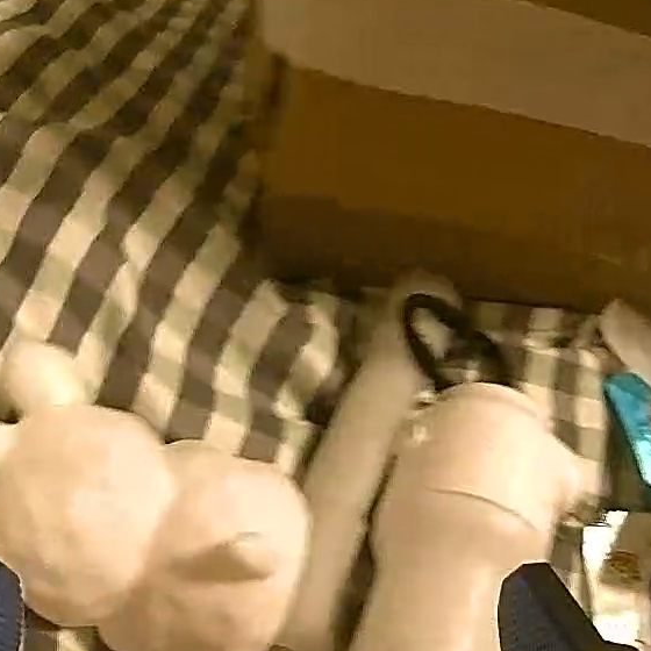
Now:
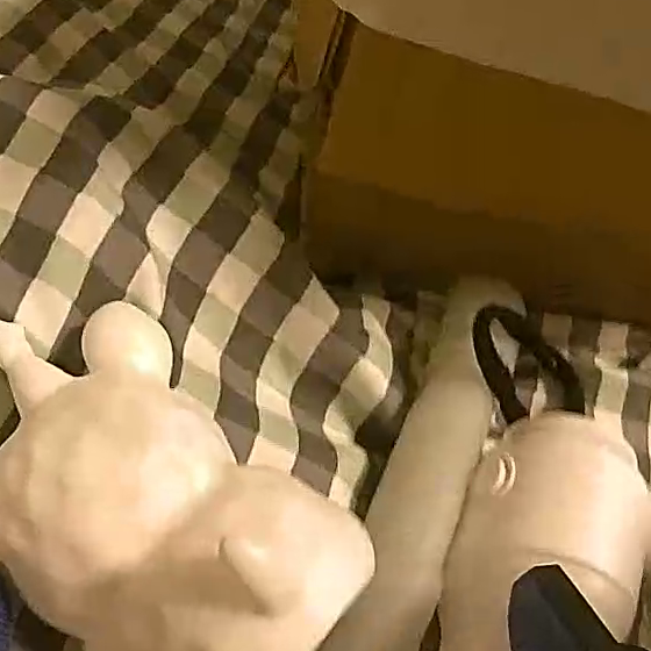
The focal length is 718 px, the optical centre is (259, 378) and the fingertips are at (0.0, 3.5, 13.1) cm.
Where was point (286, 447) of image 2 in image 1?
[239, 422]
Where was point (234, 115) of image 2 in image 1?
[200, 139]
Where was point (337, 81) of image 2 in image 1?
[277, 113]
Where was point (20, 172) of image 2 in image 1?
[18, 199]
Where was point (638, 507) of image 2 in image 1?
[552, 461]
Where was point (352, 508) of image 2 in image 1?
[294, 472]
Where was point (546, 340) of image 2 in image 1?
[478, 324]
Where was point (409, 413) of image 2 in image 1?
[347, 389]
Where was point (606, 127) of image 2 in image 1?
[510, 136]
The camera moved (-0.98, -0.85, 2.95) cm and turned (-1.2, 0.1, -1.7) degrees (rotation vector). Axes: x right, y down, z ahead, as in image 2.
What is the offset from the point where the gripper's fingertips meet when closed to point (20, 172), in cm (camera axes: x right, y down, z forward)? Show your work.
Match in image 1: (18, 199)
Lens distortion: too large to triangulate
Estimated depth: about 13.5 cm
Right of the camera: about -4.8 cm
Down from the camera: about -4.1 cm
From the fingertips = (right, down, depth) - fingertips = (-4.8, -4.1, 13.5) - (0.0, 3.5, 13.1) = (-4.8, -7.6, 0.4) cm
If I closed now, would that point be between the fingertips? no
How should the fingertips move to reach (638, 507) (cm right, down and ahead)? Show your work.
Match in image 1: (552, 461)
Lens distortion: too large to triangulate
Estimated depth: about 13.1 cm
Right of the camera: about 7.8 cm
Down from the camera: about 2.7 cm
From the fingertips = (right, down, depth) - fingertips = (7.8, 2.7, 13.1) - (0.0, 3.5, 13.1) = (7.8, -0.8, 0.0) cm
If I closed now, would that point be between the fingertips? no
